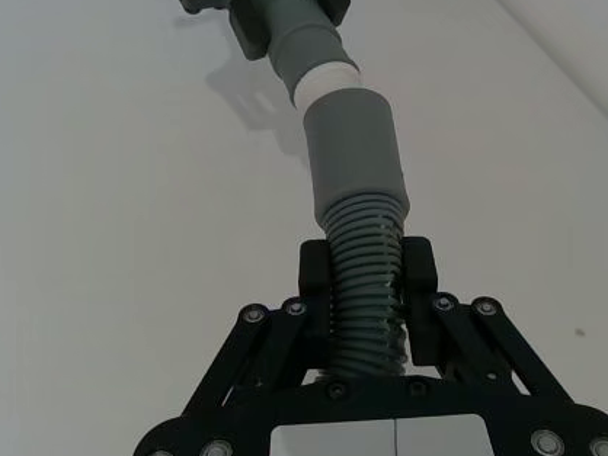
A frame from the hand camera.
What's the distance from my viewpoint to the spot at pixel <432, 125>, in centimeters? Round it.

Roughly 43 centimeters from the viewpoint.

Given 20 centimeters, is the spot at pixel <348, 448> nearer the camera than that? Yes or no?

yes

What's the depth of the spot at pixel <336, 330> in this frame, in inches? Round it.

Somewhere near 6 inches.

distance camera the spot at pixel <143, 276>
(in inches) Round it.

The depth is 12 inches.

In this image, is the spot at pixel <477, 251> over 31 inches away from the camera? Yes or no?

no

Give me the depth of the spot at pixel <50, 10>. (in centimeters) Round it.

The camera is 40 centimeters from the spot at pixel <50, 10>.

